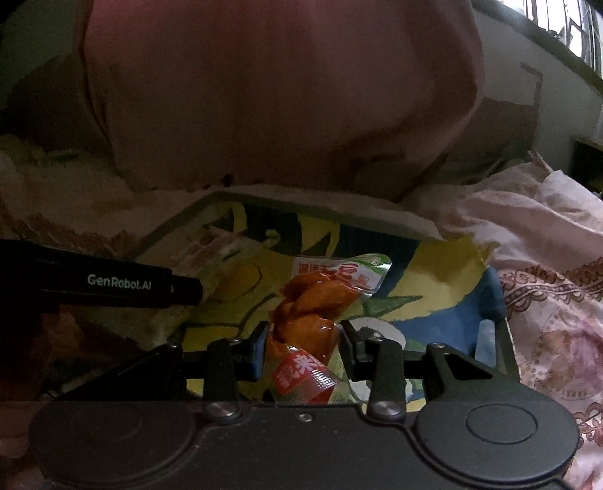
Which of the orange-red snack packet seen at x=307, y=313 and pixel x=185, y=30 is at the front, depth-wise?
orange-red snack packet seen at x=307, y=313
Estimate how far from the lens pixel x=316, y=384 is. I need it in centimeters. Number only.
10.4
I'd like the distance from the camera to pixel x=169, y=89. I need it in centimeters. Number only.
44.6
camera to pixel x=222, y=438 distance pls
I need it in centimeters. Number only.
4.6
